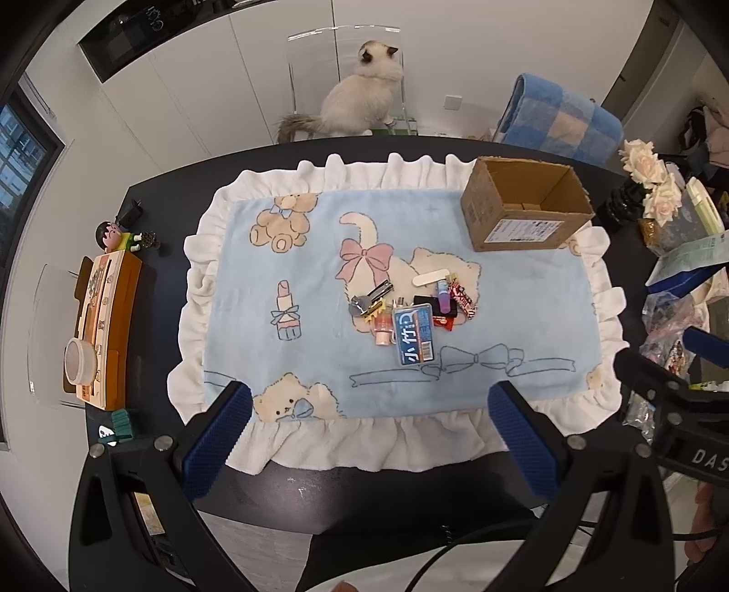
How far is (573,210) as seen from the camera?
384mm

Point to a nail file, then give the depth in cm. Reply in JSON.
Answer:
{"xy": [432, 278], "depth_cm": 44.0}

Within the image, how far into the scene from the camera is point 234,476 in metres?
0.36

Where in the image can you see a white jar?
[79, 362]

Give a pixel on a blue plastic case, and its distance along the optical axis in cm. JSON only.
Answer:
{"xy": [415, 335], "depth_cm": 38.2}

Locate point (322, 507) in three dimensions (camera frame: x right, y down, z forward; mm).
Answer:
(-75, 322, 344)

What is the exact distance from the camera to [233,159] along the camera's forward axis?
0.55m

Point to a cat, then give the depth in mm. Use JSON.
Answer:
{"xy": [359, 98], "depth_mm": 796}

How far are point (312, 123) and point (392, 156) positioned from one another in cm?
65.9

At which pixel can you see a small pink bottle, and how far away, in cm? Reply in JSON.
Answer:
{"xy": [382, 327], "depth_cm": 40.7}

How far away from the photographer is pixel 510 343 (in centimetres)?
41.2

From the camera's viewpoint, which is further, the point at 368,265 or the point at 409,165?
the point at 409,165

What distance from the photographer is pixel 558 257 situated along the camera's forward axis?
0.45 metres

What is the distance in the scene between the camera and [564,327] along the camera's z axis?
0.41 meters

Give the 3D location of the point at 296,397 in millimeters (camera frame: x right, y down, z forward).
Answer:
(-110, 145, 390)

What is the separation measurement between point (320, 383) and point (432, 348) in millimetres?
172

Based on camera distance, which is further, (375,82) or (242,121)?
(242,121)

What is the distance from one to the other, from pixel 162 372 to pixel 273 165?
1.601 ft

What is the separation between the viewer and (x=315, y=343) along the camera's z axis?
417 mm

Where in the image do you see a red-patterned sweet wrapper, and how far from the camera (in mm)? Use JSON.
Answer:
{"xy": [464, 298], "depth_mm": 418}

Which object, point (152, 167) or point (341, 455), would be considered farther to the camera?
point (152, 167)

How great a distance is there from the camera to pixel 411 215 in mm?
481

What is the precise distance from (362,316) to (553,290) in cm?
35.1
